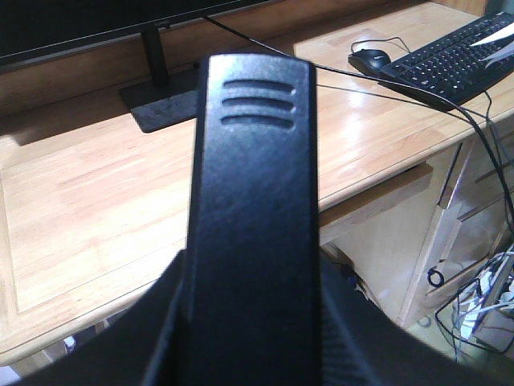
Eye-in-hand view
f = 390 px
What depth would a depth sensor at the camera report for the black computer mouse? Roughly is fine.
776 mm

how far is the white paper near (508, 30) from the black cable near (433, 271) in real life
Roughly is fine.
557 mm

